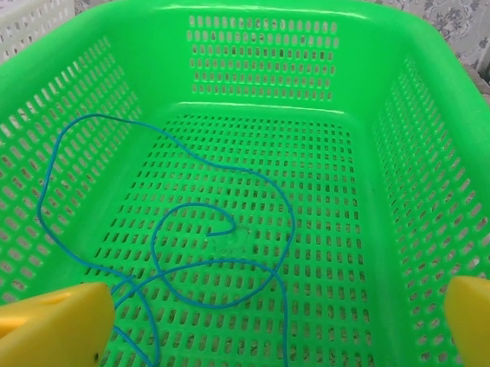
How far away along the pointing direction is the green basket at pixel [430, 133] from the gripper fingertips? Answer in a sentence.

In the gripper's forward direction, the gap from the tips to the green basket at pixel [430, 133] measures 11.5 cm.

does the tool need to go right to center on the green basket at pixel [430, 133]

Yes

